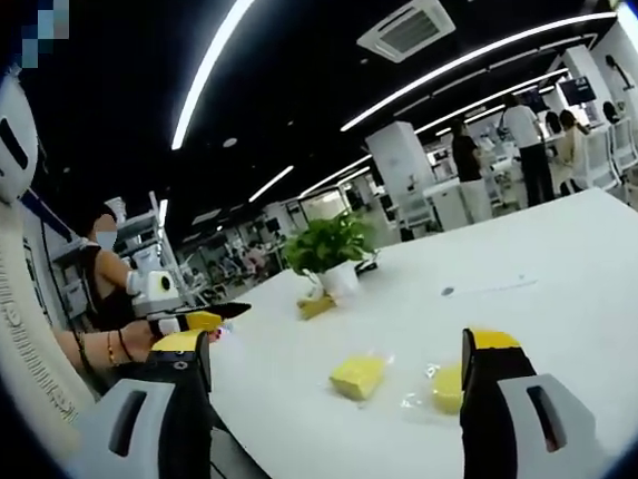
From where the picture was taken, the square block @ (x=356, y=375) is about 0.37 metres away.
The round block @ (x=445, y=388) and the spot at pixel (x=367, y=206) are 5.39 metres apart.
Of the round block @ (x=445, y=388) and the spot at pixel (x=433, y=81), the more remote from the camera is the spot at pixel (x=433, y=81).
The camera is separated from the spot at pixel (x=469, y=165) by 2.24 metres.
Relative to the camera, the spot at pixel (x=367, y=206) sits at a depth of 5.46 metres.
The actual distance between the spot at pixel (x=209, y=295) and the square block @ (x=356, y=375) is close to 5.62 metres.
